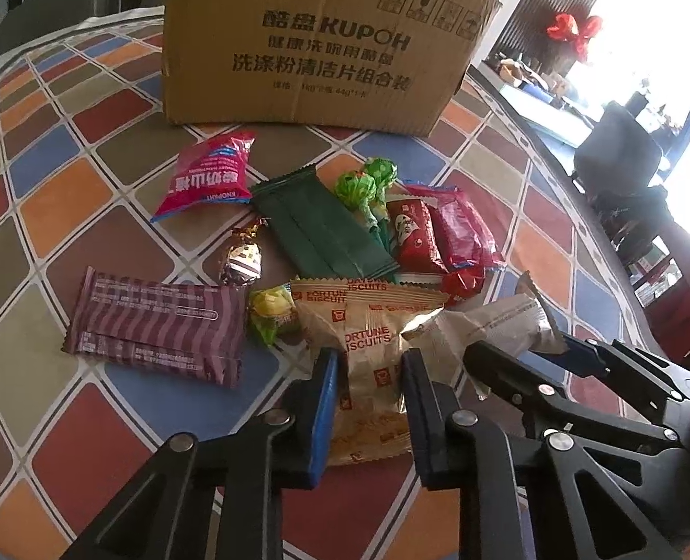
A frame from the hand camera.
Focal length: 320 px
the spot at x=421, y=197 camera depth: 20.1cm
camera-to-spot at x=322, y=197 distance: 18.4cm
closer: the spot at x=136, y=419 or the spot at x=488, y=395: the spot at x=136, y=419
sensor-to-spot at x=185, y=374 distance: 12.1cm
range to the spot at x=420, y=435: 7.5cm
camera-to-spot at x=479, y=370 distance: 13.5cm
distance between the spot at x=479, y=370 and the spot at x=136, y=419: 15.7cm
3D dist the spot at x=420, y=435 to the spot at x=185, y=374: 9.9cm
